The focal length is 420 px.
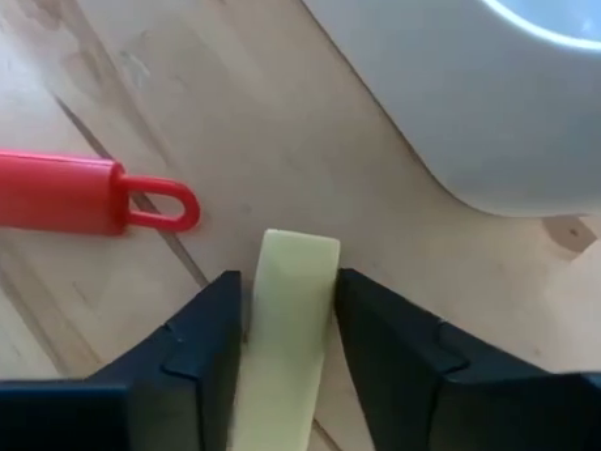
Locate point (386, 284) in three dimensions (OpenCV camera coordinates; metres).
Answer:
(0.020, 0.014, 0.105)

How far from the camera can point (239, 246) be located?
0.342ft

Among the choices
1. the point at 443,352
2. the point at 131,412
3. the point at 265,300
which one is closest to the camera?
the point at 131,412

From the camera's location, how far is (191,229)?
4.09 inches

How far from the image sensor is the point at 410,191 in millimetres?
108

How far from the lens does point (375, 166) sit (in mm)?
108

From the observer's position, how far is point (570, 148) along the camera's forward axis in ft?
0.217

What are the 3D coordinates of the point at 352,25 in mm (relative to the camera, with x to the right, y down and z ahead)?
(12, -48, 102)

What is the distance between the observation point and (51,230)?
100 mm

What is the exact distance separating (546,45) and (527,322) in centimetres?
7.2

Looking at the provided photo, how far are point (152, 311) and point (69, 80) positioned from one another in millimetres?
65

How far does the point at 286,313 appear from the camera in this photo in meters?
0.095

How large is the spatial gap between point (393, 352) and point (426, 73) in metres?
0.054

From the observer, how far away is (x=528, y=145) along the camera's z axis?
2.90 inches

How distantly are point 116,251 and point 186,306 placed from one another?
3.3cm

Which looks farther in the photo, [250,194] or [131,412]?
[250,194]

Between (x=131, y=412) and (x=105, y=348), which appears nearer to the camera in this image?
(x=131, y=412)

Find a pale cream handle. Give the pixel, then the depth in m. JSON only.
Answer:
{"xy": [297, 269], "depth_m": 0.095}
